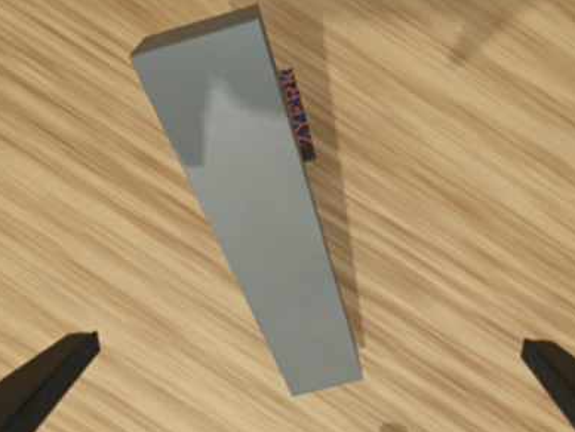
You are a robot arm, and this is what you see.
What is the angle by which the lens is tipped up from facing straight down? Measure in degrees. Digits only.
6
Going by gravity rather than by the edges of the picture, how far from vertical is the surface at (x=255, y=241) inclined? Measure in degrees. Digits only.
57
